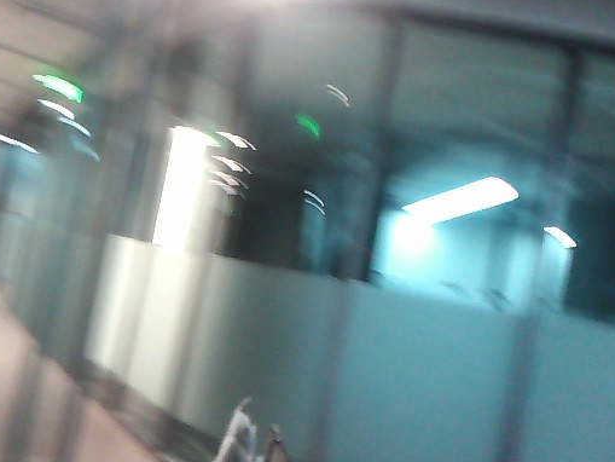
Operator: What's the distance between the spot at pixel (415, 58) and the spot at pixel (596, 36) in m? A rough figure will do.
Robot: 0.9m
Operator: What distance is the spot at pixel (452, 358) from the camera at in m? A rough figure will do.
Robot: 2.4m
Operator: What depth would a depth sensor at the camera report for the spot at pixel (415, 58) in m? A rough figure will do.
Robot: 2.7m
